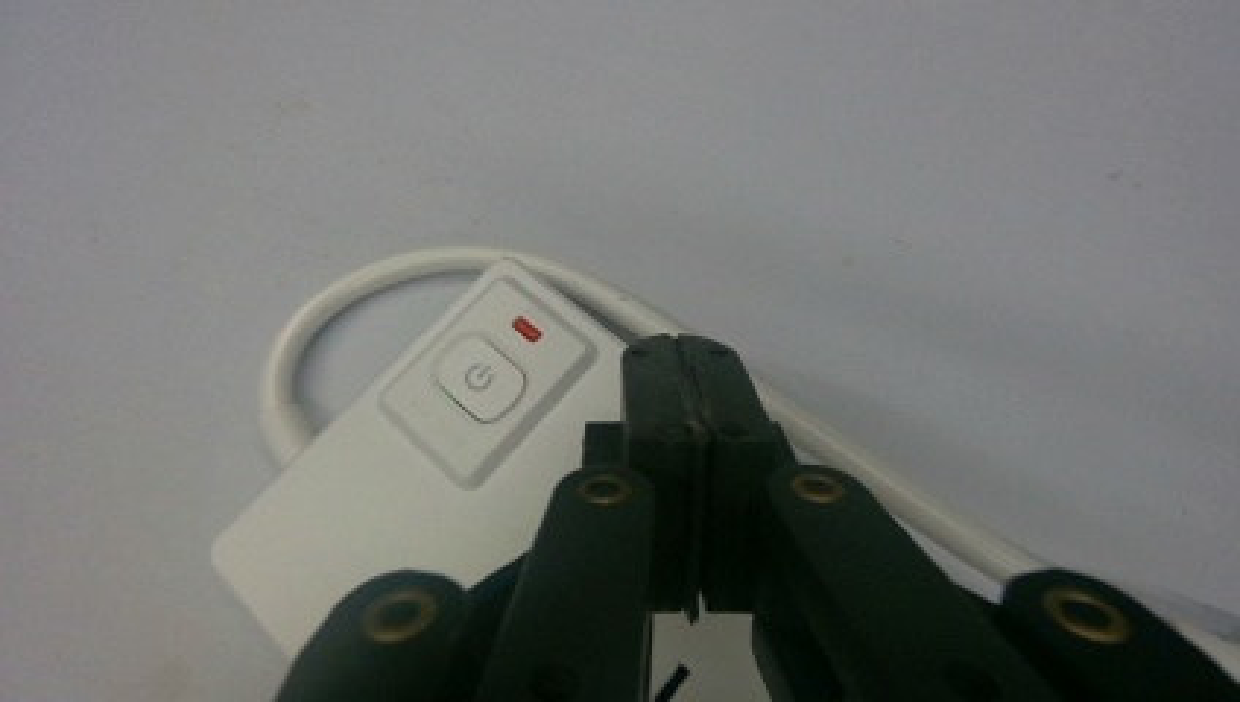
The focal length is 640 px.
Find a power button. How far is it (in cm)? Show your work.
Pixel: (481, 375)
Opposite edges: (456, 401), (502, 355)
Apparent size = √((502 - 456)² + (401 - 355)²) = 65 px
Real size ≈ 1.3 cm
Distance from the camera = focal length · real size / apparent size = 640 · 1.3 / 65 = 12.8 cm
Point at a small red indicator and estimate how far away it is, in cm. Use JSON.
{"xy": [522, 326], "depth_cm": 13.2}
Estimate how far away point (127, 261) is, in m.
0.18
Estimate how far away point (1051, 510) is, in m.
0.14
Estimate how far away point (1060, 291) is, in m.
0.15
